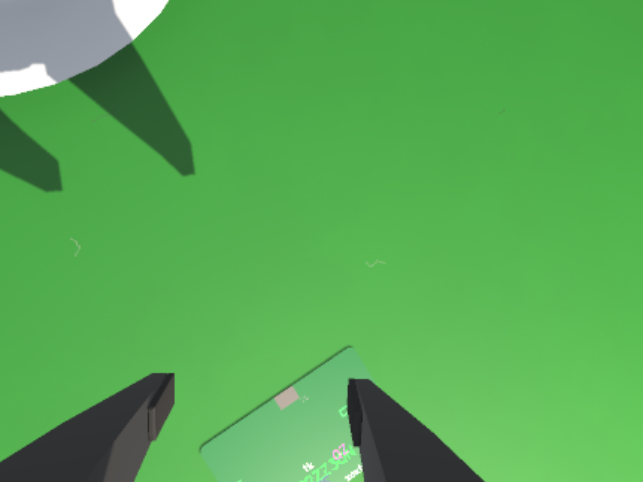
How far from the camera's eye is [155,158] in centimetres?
24.6

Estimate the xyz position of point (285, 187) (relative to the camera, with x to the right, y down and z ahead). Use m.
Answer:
(-0.017, -0.026, 0.258)

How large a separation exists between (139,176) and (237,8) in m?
0.094

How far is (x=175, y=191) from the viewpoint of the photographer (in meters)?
0.246

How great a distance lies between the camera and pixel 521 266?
0.283 metres

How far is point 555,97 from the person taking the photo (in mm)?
299

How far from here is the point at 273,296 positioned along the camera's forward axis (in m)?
0.251

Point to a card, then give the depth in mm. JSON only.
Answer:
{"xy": [290, 449], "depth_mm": 245}

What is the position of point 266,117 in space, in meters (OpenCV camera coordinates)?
(-0.027, -0.059, 0.260)

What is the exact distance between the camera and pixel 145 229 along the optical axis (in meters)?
0.241

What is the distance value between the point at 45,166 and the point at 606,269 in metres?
0.287

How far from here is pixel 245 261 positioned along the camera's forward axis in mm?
250

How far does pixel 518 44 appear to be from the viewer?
296 millimetres

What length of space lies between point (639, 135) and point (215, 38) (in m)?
0.237
